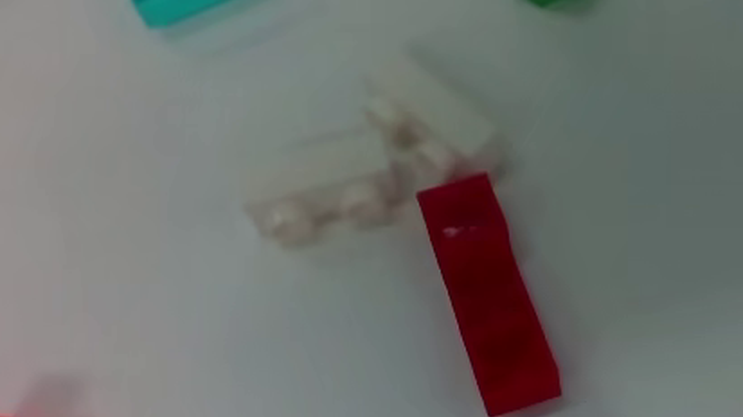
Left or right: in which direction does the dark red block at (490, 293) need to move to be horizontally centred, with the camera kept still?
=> left
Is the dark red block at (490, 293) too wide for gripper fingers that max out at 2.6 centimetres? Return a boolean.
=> false
